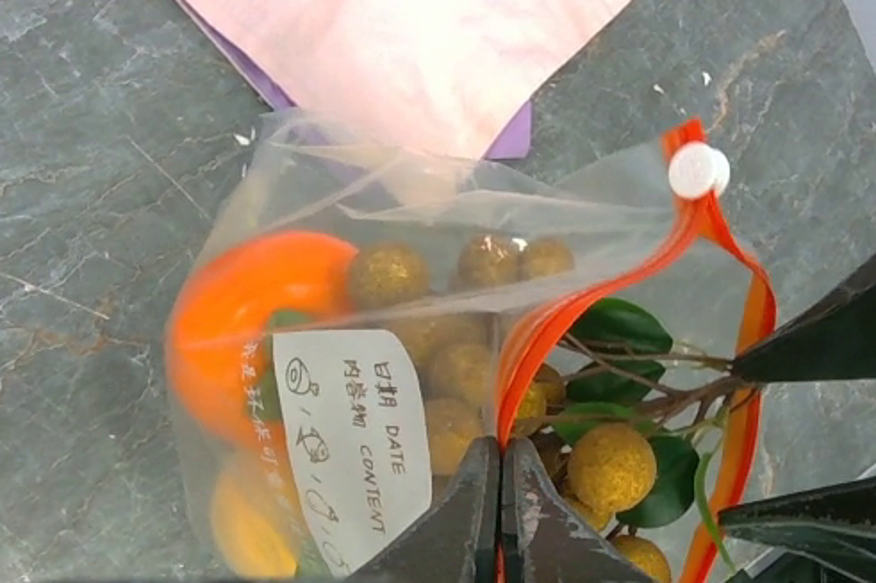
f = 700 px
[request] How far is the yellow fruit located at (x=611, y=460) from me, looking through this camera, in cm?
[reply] Around 21.0 cm.
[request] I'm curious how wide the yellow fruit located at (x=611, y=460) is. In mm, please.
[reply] roughly 28 mm
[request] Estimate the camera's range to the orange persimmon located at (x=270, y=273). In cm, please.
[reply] 24.2 cm, roughly.
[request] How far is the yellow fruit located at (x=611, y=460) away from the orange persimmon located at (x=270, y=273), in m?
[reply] Around 0.133 m, point to point.
